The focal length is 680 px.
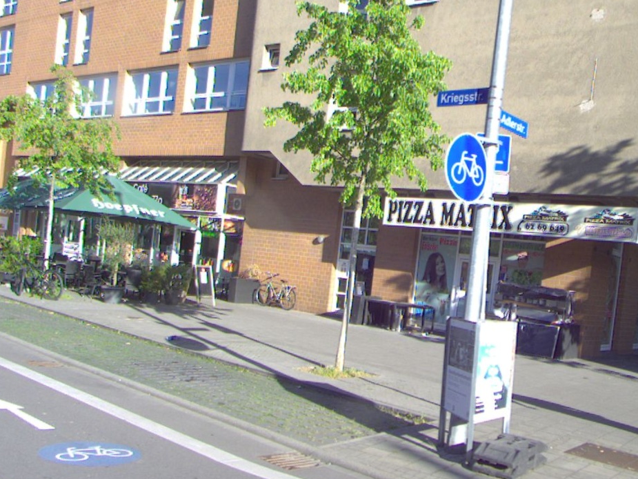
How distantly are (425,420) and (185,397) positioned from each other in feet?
9.60

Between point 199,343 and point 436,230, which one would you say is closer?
point 199,343

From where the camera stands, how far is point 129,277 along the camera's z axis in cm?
1935

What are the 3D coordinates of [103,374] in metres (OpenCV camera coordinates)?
(-2.96, 1.81, 9.81)

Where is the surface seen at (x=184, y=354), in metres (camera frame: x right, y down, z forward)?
(-2.25, 1.89, 11.84)

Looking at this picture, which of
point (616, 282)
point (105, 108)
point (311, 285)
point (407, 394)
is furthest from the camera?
point (105, 108)

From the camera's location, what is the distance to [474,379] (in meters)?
5.92

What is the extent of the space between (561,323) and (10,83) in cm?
2944

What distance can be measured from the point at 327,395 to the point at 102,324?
725cm

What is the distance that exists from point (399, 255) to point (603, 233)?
657 centimetres

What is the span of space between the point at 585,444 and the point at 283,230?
660 inches

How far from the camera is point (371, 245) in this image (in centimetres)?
2323

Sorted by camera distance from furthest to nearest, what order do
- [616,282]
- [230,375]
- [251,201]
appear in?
[251,201]
[616,282]
[230,375]

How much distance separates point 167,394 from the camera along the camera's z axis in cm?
864

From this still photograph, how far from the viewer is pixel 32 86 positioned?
34.1 m

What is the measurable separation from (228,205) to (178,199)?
1.74 m

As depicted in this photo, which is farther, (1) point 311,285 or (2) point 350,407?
(1) point 311,285

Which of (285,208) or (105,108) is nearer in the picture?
(285,208)

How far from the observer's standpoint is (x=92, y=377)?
31.8 feet

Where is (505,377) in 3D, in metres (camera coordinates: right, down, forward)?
(1.78, 1.26, 6.28)

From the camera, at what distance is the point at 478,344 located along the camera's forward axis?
593 centimetres

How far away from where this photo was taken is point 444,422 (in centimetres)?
649

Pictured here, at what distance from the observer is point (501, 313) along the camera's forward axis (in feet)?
54.2
